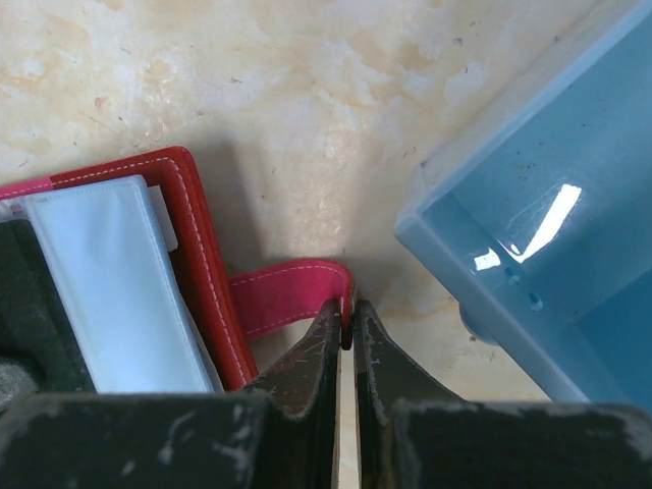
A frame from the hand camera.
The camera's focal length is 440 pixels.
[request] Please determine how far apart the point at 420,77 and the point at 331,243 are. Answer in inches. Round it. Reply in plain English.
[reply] The point at 420,77 and the point at 331,243 are 2 inches apart.
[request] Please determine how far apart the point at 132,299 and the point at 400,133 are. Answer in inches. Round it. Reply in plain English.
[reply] The point at 132,299 and the point at 400,133 are 4 inches apart.
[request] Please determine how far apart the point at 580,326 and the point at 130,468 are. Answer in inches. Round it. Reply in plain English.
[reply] The point at 580,326 and the point at 130,468 are 5 inches apart.
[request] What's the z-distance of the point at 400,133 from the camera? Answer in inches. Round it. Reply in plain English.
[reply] The point at 400,133 lies at roughly 5 inches from the camera.
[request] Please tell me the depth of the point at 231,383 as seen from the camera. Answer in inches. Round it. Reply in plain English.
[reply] The point at 231,383 lies at roughly 6 inches from the camera.
